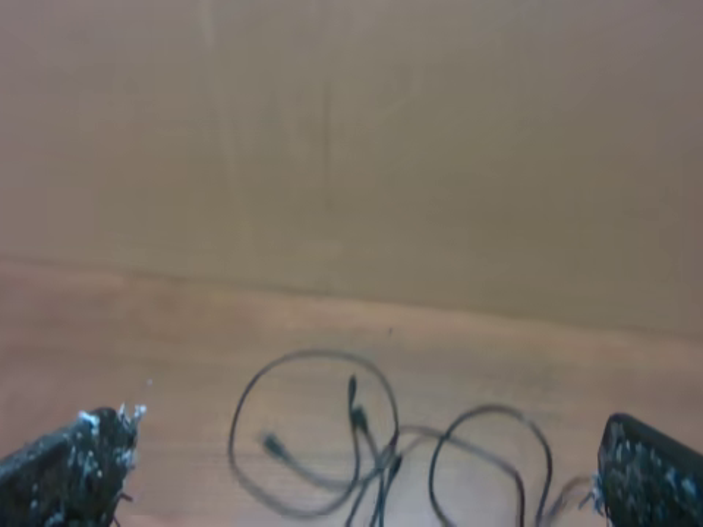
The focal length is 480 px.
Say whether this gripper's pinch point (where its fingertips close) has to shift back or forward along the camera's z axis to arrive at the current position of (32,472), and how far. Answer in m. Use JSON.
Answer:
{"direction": "back", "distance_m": 0.026}

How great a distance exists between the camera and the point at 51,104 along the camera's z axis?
669 millimetres

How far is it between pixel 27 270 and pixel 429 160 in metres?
0.751

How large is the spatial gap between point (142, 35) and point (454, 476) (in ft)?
2.152

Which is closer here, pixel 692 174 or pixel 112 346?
pixel 692 174

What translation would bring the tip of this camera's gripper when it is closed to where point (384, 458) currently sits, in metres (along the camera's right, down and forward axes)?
(0.038, 0.211, 0.500)

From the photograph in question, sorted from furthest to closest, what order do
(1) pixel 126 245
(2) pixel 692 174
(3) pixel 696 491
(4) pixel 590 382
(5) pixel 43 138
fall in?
(1) pixel 126 245, (5) pixel 43 138, (4) pixel 590 382, (2) pixel 692 174, (3) pixel 696 491

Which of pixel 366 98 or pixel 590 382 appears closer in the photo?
pixel 366 98

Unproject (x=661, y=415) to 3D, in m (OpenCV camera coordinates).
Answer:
(0.420, 0.205, 0.623)

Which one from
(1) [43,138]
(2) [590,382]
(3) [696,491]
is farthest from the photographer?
(1) [43,138]

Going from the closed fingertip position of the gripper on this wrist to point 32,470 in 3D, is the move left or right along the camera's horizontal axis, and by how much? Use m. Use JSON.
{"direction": "left", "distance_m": 0.049}

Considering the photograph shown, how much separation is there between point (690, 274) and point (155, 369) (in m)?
0.778

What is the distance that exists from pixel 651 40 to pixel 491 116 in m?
0.175

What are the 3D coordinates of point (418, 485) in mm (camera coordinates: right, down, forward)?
(80, 267, 568)

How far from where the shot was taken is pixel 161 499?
567 mm

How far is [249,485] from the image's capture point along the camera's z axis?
1.889 ft

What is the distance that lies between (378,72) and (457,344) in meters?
0.410

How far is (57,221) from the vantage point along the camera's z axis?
2.688 ft

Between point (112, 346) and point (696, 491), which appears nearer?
point (696, 491)

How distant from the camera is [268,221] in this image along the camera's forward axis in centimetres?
73.2

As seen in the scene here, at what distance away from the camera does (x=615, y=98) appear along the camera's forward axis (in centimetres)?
51.7

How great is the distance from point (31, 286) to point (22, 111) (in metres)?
0.314

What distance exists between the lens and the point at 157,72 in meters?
0.608

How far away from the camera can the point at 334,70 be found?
562 mm

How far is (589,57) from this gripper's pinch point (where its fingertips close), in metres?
0.539

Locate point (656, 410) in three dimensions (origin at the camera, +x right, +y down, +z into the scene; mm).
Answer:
(417, 201, 629)

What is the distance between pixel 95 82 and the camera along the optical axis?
63.5 cm
